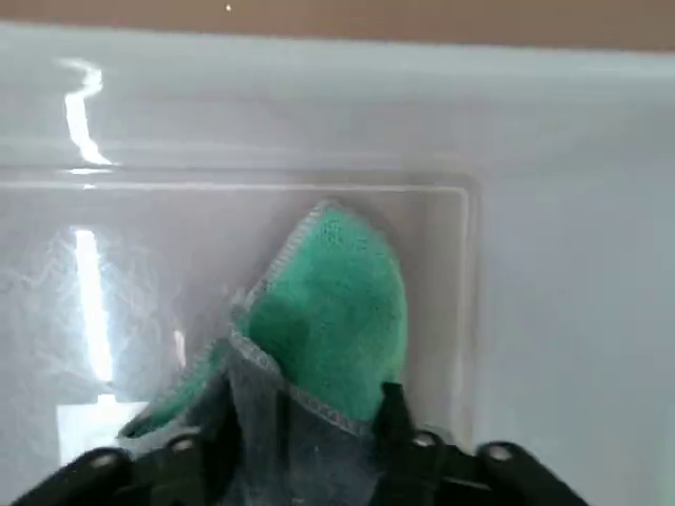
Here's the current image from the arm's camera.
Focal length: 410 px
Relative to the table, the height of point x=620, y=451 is 0.0 cm.
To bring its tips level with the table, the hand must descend 1.9 cm.
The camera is 16.5 cm above the table.
